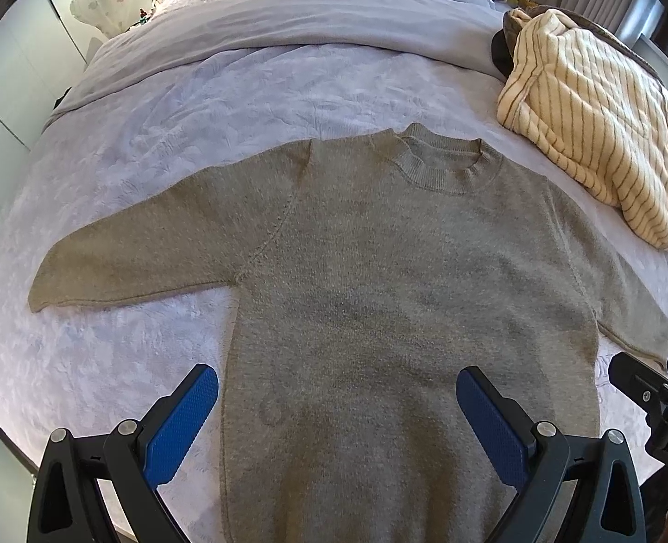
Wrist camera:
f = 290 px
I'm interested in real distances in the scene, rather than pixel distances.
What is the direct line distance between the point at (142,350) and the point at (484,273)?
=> 14.5 inches
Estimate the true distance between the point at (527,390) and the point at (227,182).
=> 16.0 inches
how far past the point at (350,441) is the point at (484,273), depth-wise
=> 2.1 inches
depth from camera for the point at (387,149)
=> 12.1 inches
